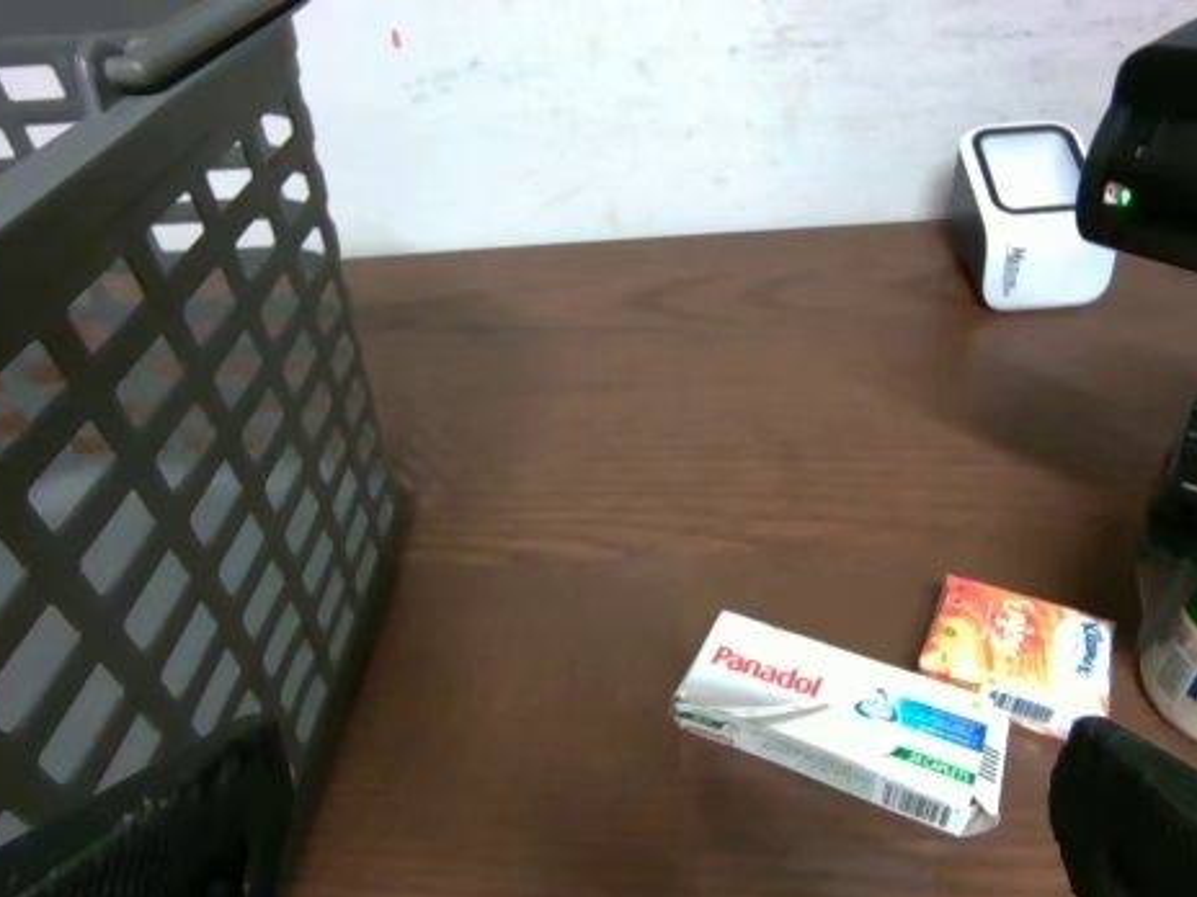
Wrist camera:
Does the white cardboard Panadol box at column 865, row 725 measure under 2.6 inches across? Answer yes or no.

yes

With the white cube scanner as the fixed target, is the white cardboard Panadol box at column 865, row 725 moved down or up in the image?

up

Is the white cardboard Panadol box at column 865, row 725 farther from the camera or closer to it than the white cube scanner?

closer

